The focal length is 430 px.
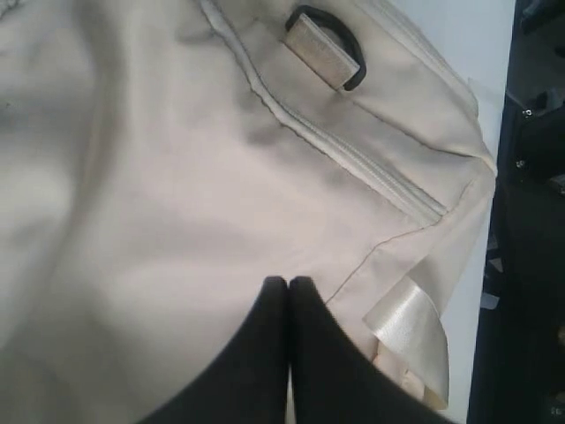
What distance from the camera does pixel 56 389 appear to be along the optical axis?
20.6 centimetres

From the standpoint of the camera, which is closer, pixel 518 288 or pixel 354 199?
pixel 354 199

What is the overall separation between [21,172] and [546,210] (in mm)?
530

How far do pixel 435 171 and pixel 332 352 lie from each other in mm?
159

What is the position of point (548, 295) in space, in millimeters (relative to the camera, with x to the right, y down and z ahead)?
(286, 110, 469)

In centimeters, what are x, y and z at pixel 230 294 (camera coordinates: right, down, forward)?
(-2.6, 5.2, 22.3)

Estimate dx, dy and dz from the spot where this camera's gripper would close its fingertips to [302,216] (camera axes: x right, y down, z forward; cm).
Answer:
(0.9, -2.0, 8.8)

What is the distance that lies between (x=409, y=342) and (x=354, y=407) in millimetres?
216

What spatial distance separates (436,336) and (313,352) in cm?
22.3

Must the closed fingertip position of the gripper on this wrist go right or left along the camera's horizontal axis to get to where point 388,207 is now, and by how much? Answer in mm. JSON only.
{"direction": "right", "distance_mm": 51}

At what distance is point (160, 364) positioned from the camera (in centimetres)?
21.9

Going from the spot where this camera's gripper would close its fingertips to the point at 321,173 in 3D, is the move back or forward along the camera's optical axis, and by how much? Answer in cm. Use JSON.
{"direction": "forward", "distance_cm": 8.2}

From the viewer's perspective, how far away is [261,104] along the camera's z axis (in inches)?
7.85

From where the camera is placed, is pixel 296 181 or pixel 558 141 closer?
pixel 296 181

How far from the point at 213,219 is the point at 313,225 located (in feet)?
0.16

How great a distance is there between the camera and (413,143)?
0.733 feet

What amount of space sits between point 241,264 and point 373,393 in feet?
0.51

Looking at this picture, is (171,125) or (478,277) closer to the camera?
(171,125)

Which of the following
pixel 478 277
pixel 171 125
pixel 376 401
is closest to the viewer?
pixel 376 401

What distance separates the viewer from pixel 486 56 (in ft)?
1.78

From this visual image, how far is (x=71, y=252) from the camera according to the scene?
196 millimetres

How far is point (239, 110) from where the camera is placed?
19.5 cm

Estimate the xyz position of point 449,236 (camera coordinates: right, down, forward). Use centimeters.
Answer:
(9.1, 2.4, 23.6)

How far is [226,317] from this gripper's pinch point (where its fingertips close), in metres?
0.12

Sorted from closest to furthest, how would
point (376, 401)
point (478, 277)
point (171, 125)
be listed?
point (376, 401)
point (171, 125)
point (478, 277)

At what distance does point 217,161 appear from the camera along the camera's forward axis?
0.20m

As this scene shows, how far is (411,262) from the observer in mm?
235
